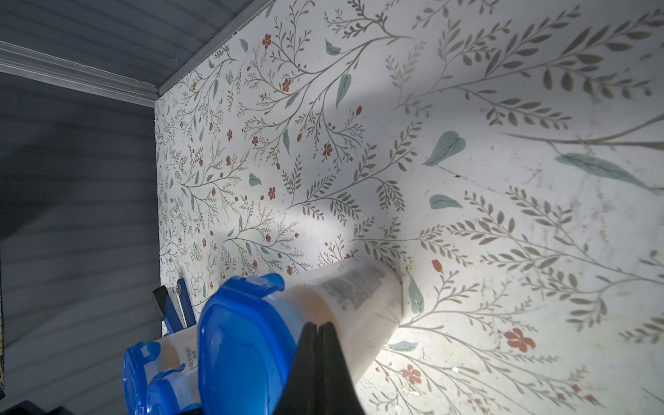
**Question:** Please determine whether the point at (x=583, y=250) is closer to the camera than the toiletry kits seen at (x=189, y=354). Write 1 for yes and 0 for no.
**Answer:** 1

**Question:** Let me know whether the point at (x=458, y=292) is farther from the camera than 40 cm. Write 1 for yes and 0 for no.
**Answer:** 0

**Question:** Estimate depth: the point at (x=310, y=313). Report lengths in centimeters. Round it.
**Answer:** Approximately 11 cm

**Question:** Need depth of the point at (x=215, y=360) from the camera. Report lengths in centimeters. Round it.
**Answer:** Approximately 12 cm

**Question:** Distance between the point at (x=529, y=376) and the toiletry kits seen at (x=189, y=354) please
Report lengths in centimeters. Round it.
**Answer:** Approximately 35 cm

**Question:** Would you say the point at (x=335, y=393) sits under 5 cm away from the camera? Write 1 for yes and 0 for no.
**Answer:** 0

